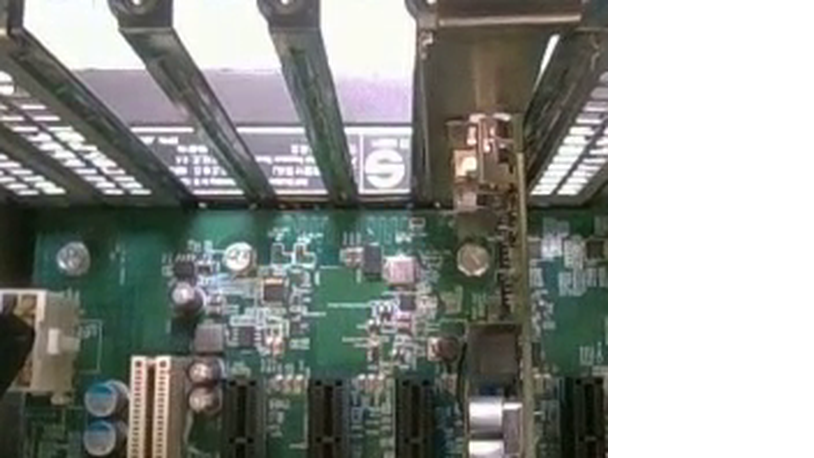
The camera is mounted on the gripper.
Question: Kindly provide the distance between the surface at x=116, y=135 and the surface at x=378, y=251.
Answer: Just about 76 mm.

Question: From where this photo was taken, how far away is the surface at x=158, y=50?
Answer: I'd estimate 139 mm.

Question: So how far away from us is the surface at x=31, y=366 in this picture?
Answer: About 209 mm from the camera.

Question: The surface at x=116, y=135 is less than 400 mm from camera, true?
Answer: Yep

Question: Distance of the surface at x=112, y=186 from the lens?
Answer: The camera is 217 mm from the surface at x=112, y=186.

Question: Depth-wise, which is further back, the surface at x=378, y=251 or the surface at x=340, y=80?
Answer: The surface at x=378, y=251, I'd say.

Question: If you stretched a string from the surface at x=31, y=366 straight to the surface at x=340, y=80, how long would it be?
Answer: Looks like 103 mm.

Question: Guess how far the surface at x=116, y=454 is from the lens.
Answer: About 223 mm.

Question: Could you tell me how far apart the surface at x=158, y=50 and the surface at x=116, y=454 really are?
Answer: roughly 119 mm

